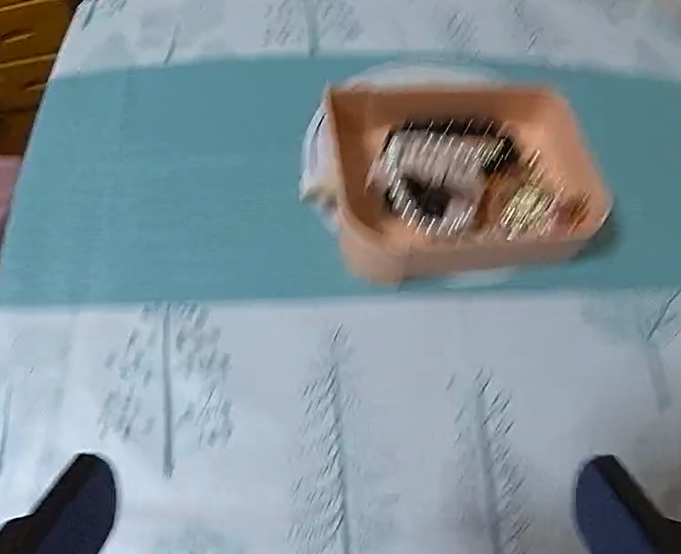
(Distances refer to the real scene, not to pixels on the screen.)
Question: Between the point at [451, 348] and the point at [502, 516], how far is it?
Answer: Approx. 10.7 cm

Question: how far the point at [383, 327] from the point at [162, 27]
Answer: Approx. 35.6 cm

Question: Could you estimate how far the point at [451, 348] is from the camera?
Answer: Approx. 33.9 cm

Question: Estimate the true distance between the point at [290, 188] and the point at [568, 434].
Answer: Approx. 24.7 cm

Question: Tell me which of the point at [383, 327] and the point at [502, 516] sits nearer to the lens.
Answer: The point at [502, 516]

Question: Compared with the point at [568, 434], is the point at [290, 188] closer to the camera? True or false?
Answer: False

